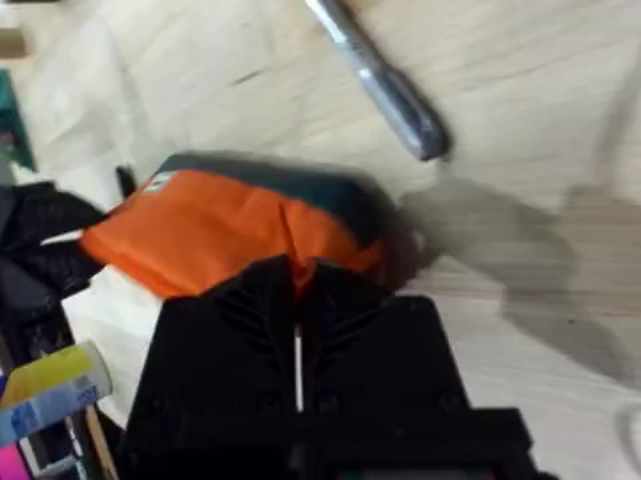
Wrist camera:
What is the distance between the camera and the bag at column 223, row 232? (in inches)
9.5 inches

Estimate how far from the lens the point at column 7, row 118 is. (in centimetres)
75.4 centimetres

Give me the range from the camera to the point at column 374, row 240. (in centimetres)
24.0 centimetres

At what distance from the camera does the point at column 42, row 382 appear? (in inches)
30.0 inches

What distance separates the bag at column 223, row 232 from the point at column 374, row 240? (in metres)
0.074 metres

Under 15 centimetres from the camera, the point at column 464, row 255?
no

